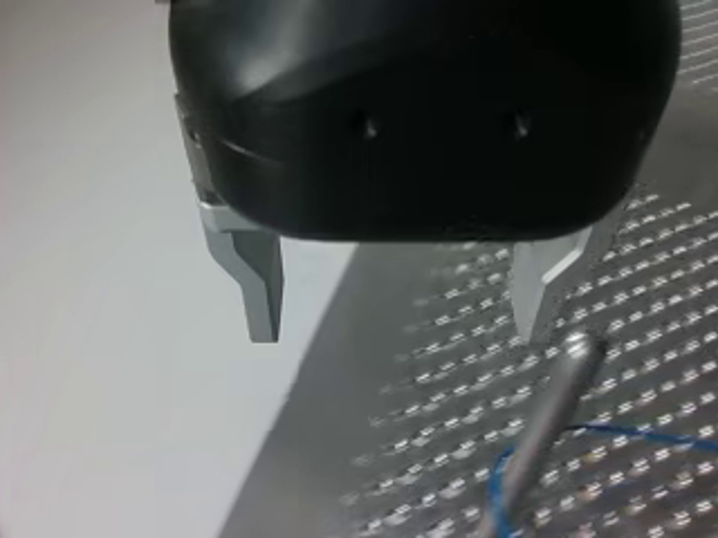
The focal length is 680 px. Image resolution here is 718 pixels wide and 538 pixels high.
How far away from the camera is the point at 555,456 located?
327 mm

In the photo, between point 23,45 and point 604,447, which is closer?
point 604,447

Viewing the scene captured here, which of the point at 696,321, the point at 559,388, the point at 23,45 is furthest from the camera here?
the point at 23,45

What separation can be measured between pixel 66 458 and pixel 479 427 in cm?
19.9

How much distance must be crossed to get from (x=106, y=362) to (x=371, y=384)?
141 mm

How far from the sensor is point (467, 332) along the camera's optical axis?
1.219 feet

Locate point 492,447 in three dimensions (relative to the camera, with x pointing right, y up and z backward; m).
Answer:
(0.065, -0.086, -0.328)

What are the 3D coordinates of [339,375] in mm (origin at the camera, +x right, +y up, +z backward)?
(-10, -55, -352)

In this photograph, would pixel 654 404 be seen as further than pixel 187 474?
Yes

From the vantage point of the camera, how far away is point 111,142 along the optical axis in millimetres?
478

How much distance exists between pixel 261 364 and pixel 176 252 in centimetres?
10.3

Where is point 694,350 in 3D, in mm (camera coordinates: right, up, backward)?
(180, -44, -369)

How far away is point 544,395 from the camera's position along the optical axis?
198mm

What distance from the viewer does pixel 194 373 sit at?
0.35 metres

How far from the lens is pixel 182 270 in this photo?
1.329 ft

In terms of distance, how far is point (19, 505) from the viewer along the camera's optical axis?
304mm

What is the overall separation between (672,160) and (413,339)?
0.24 meters

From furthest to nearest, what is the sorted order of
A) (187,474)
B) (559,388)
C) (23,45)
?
(23,45)
(187,474)
(559,388)

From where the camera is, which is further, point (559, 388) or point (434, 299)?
point (434, 299)

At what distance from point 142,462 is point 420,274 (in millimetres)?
182

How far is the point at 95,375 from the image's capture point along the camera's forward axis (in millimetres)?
353

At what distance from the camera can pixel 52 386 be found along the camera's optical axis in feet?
1.14

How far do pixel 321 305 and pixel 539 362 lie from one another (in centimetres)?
12.2
